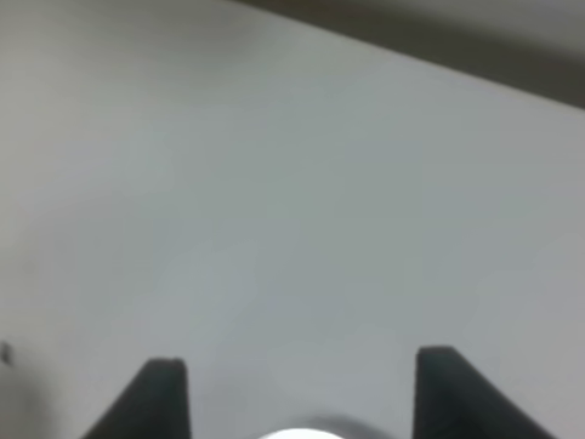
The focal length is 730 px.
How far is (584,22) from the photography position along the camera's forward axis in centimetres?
30.7

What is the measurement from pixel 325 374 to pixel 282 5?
225 millimetres

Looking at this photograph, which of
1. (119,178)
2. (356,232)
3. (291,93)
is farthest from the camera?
(119,178)

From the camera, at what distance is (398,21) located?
372mm

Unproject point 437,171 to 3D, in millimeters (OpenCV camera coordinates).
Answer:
(56, -19, 288)

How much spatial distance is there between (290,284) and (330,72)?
0.309 feet

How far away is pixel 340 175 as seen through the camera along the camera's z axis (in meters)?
0.304

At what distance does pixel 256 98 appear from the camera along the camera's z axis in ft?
1.084

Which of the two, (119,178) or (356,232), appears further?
(119,178)

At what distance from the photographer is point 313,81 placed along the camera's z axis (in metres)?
0.320

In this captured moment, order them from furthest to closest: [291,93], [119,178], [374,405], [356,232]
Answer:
1. [119,178]
2. [291,93]
3. [356,232]
4. [374,405]

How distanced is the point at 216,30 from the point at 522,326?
0.195 meters

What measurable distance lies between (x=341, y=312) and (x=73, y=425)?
0.438 ft

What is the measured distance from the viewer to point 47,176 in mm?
371

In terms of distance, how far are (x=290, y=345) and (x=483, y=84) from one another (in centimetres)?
12.7

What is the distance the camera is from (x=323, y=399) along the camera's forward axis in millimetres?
280

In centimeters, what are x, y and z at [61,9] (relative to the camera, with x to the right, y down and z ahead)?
(-12.8, -11.7, 40.1)

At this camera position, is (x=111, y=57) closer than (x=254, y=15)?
No

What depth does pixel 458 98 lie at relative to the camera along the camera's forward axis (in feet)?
0.956

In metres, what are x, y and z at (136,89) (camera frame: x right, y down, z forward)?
(-0.078, -0.065, 0.362)

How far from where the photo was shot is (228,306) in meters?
0.309

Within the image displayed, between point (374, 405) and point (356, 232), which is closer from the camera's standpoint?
point (374, 405)

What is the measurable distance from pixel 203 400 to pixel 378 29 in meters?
0.209
